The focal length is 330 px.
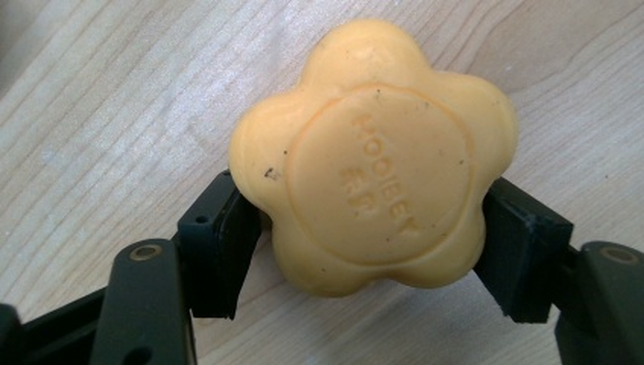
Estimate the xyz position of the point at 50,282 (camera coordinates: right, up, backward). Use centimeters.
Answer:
(-9.4, -3.4, -11.3)

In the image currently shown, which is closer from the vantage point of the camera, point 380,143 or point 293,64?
point 380,143

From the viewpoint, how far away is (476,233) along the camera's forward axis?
67 mm

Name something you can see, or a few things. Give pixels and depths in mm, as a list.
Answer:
- yellow flower-shaped soap (371, 160): 60 mm

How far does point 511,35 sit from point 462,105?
1.88 inches

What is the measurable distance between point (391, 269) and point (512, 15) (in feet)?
0.255

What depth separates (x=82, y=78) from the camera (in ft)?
0.319

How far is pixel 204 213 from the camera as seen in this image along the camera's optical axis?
68 millimetres

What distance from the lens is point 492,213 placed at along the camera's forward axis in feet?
0.244

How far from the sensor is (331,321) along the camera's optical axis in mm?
113

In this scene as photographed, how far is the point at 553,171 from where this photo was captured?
9.9cm

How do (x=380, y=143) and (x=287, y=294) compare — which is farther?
(x=287, y=294)

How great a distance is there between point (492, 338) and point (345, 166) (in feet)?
0.309

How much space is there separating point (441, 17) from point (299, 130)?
0.060 metres

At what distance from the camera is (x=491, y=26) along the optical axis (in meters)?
0.091

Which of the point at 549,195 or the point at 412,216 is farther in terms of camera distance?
the point at 549,195

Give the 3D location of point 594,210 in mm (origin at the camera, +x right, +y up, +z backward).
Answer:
(85, -9, -101)

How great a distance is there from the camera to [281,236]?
6.8cm
